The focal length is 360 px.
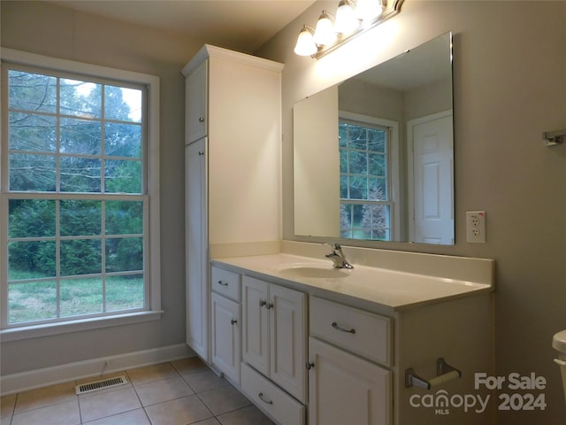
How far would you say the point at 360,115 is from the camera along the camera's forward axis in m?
1.95

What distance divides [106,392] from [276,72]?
2.37m

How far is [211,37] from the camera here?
2.72 meters

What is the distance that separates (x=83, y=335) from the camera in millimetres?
2387

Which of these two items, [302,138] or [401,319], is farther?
[302,138]

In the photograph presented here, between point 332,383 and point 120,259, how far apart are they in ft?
6.02

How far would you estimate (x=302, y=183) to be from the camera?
238 centimetres

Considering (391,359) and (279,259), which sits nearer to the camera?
(391,359)

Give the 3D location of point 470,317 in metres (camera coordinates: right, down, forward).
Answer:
(0.69, 0.38, 1.30)

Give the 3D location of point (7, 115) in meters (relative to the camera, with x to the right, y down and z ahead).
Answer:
(-1.70, -0.60, 2.21)

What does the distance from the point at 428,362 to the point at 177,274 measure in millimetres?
1994

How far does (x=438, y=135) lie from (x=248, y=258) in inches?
51.7

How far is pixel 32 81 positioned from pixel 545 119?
2.78m

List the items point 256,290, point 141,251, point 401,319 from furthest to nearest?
1. point 141,251
2. point 256,290
3. point 401,319

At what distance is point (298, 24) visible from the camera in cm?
240

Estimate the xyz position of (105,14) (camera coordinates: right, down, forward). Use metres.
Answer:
(-1.19, -1.33, 2.40)

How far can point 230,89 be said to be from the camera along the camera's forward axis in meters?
2.36

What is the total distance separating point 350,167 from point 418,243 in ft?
1.97

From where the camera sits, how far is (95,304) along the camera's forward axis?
2.46m

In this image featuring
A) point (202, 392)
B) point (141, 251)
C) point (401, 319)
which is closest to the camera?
point (401, 319)

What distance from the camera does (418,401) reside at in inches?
45.4

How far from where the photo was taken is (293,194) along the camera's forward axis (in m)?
2.46

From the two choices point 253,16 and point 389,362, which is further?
point 253,16
